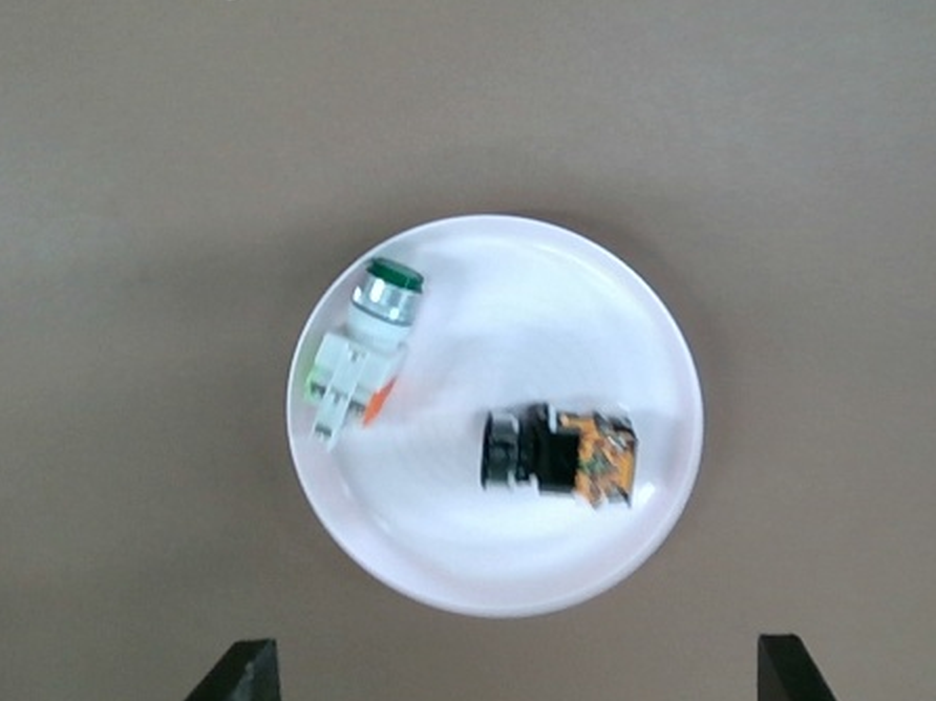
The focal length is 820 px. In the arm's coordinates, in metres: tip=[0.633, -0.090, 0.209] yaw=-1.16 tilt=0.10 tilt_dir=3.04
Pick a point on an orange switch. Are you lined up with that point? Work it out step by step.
Orange switch: pixel (559, 454)
Where the gripper would land: (566, 390)
Offset right in the image ≈ -0.002 m
Offset up in the image ≈ -0.022 m
Image right, in the arm's axes = (cos(yaw), sin(yaw)) = (cos(-1.16), sin(-1.16)) = (0.399, -0.917)
Image up, in the arm's axes = (-sin(yaw), cos(yaw)) = (0.917, 0.399)
Move = offset right × image right + offset up × image up = -0.002 × (0.399, -0.917) + (-0.022) × (0.917, 0.399) = (-0.021, -0.007) m
New position = tip + move = (0.633, -0.090) + (-0.021, -0.007) = (0.612, -0.097) m
Distance to move = √((-0.021)² + (-0.007)²) = 0.022 m
Lined up (within 0.02 m)? 0.022 ≥ 0.02, so no
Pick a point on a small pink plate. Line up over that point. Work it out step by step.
Small pink plate: pixel (506, 571)
Where the gripper would land: (566, 390)
Offset right in the image ≈ -0.030 m
Offset up in the image ≈ -0.089 m
Image right, in the arm's axes = (cos(yaw), sin(yaw)) = (cos(-1.16), sin(-1.16)) = (0.399, -0.917)
Image up, in the arm's axes = (-sin(yaw), cos(yaw)) = (0.917, 0.399)
Move = offset right × image right + offset up × image up = -0.030 × (0.399, -0.917) + (-0.089) × (0.917, 0.399) = (-0.094, -0.008) m
New position = tip + move = (0.633, -0.090) + (-0.094, -0.008) = (0.539, -0.098) m
Distance to move = √((-0.094)² + (-0.008)²) = 0.094 m
Already lined up (within 0.02 m)? 0.094 ≥ 0.02, so no
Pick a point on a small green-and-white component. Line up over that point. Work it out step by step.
Small green-and-white component: pixel (359, 351)
Where the gripper would land: (566, 390)
Offset right in the image ≈ -0.083 m
Offset up in the image ≈ 0.026 m
Image right, in the arm's axes = (cos(yaw), sin(yaw)) = (cos(-1.16), sin(-1.16)) = (0.399, -0.917)
Image up, in the arm's axes = (-sin(yaw), cos(yaw)) = (0.917, 0.399)
Move = offset right × image right + offset up × image up = -0.083 × (0.399, -0.917) + 0.026 × (0.917, 0.399) = (-0.009, 0.086) m
New position = tip + move = (0.633, -0.090) + (-0.009, 0.086) = (0.624, -0.004) m
Distance to move = √((-0.009)² + 0.086²) = 0.086 m
Already lined up (within 0.02 m)? 0.086 ≥ 0.02, so no
